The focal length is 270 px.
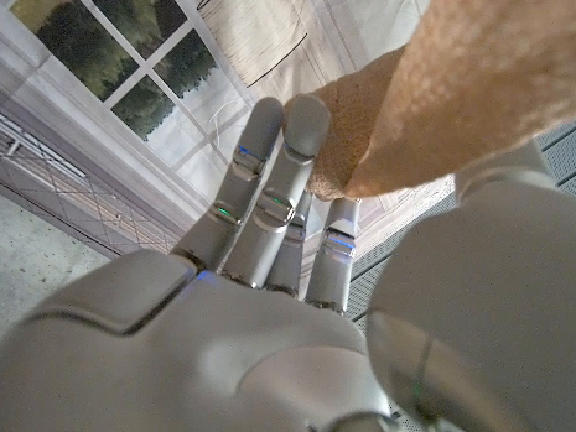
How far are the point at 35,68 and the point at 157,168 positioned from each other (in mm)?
183

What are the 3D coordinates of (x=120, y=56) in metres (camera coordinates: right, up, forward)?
(-0.227, 0.201, 0.392)

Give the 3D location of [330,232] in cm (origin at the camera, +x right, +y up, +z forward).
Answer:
(2.1, -0.8, 13.5)

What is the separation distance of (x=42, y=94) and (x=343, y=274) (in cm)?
48.2

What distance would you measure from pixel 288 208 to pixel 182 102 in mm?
406

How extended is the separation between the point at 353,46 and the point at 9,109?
18.77 inches

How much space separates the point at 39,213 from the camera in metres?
0.457

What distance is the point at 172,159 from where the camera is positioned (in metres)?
0.484

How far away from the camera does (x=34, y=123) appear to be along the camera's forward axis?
15.84 inches

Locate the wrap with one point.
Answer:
(491, 81)

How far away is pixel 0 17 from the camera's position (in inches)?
13.73

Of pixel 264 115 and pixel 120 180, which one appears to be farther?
pixel 120 180

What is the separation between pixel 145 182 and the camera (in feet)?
1.609

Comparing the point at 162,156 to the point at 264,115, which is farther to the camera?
the point at 162,156

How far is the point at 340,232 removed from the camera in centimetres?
13.4

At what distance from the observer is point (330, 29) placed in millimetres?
399

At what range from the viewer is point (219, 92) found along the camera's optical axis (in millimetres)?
434

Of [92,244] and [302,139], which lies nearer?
[302,139]
